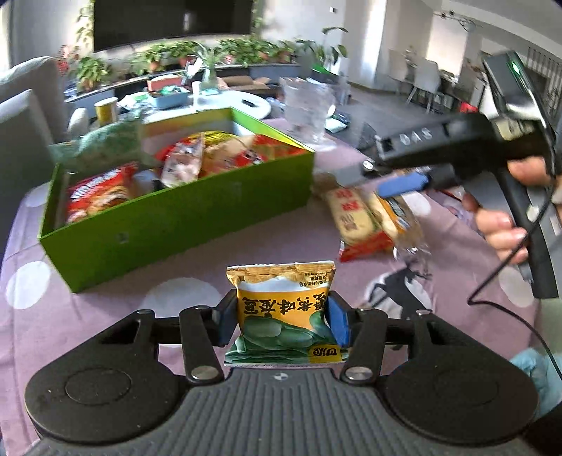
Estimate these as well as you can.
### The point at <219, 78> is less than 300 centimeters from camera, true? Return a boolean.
true

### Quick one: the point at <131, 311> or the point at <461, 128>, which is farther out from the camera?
the point at <131, 311>

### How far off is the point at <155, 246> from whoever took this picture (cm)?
21.8 centimeters

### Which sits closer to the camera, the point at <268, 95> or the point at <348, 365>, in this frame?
the point at <348, 365>

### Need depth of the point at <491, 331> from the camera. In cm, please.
18.7 centimeters

